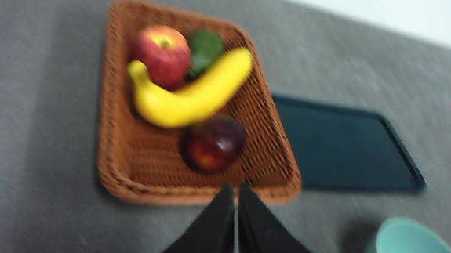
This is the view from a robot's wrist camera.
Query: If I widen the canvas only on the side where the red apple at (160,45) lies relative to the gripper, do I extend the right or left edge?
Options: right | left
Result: left
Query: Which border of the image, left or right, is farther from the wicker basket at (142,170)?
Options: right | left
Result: right
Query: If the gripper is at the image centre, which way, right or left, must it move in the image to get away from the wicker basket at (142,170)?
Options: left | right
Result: right
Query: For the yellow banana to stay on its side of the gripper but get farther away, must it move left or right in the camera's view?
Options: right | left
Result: left
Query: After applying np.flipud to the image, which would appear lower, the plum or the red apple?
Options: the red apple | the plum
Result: the red apple
